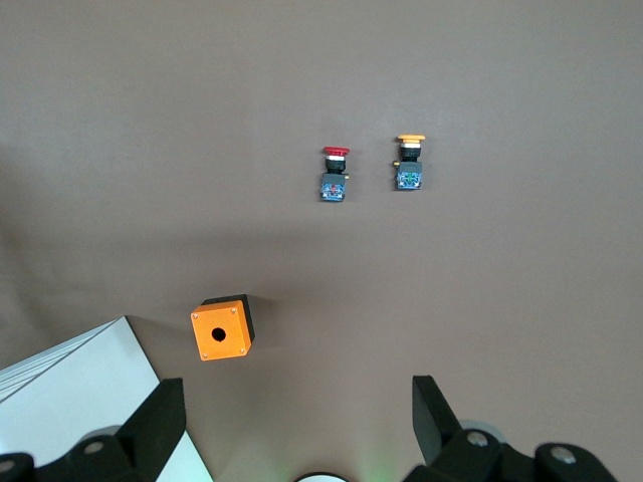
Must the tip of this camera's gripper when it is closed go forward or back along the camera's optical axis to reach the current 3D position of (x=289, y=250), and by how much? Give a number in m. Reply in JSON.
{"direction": "forward", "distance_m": 0.449}

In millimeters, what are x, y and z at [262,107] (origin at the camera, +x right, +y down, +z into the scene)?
(-90, -199, 573)

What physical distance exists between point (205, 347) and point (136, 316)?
153 mm

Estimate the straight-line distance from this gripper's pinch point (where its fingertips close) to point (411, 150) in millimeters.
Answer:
453

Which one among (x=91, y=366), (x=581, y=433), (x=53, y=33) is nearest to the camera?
(x=91, y=366)

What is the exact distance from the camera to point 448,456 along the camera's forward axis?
10.0 centimetres

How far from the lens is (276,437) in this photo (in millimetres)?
678

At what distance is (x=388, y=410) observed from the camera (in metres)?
0.659

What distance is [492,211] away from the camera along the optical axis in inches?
23.13

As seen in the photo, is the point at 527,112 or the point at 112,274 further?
the point at 112,274

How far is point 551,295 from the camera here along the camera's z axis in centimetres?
60.8

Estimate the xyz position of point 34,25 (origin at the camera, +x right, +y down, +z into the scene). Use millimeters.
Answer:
(-422, -317, 563)

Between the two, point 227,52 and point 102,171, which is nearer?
point 227,52

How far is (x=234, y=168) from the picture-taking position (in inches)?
23.31

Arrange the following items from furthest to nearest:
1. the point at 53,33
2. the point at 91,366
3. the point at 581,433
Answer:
1. the point at 581,433
2. the point at 53,33
3. the point at 91,366

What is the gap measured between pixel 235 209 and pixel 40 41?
373 millimetres

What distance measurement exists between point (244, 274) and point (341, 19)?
0.404 metres

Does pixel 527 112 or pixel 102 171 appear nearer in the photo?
pixel 527 112

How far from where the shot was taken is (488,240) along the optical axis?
1.957ft

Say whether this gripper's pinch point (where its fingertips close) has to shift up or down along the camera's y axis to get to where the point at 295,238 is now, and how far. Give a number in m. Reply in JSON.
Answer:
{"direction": "up", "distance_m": 0.066}

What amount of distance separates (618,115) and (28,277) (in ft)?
3.110

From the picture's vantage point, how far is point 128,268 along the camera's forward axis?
0.630 m

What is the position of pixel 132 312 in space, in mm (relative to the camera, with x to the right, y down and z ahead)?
(-319, 117, 644)

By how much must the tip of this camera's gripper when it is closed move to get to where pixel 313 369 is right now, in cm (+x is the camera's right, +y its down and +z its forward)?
(-0.6, 15.2, 48.7)

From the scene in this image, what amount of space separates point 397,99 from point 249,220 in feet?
0.934

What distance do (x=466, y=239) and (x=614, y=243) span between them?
22.4 centimetres

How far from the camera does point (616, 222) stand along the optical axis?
1.910 feet
